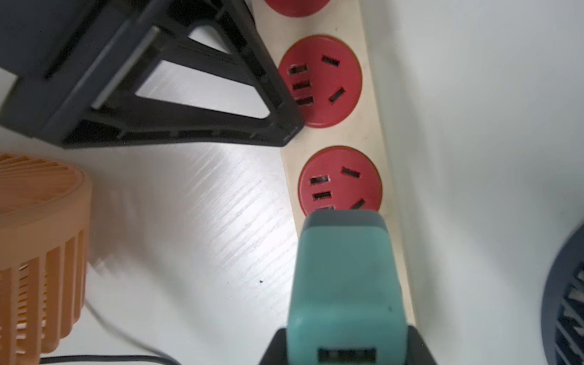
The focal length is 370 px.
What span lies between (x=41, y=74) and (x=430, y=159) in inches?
5.97

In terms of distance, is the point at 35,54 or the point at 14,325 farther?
the point at 14,325

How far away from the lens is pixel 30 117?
0.347 feet

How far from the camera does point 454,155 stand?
6.70 inches

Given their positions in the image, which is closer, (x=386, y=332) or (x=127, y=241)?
(x=386, y=332)

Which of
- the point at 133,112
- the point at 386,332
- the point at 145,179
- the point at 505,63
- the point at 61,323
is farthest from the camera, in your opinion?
the point at 145,179

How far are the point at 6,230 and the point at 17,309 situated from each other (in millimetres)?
31

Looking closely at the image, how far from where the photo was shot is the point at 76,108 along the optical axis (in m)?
0.107

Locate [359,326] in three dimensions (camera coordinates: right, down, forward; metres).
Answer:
(0.015, 0.027, 0.078)

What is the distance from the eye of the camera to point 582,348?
0.482 feet

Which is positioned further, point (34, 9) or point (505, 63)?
point (505, 63)

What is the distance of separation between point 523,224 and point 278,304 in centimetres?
13.3

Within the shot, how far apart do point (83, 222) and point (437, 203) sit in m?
0.168

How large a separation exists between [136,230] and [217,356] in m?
0.080

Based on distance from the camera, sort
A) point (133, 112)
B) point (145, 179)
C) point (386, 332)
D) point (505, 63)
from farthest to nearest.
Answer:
point (145, 179) > point (505, 63) > point (133, 112) > point (386, 332)

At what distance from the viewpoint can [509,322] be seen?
0.179 m

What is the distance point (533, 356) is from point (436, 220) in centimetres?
8.2

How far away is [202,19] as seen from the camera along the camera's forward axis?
113 millimetres

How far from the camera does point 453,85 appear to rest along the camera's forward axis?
0.164 m

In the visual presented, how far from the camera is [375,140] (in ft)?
0.505

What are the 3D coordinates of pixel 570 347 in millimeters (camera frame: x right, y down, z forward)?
(126, 69, 156)

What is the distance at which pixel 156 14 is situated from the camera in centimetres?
9.9

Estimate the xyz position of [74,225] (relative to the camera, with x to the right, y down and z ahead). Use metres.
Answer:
(-0.092, 0.016, 0.176)
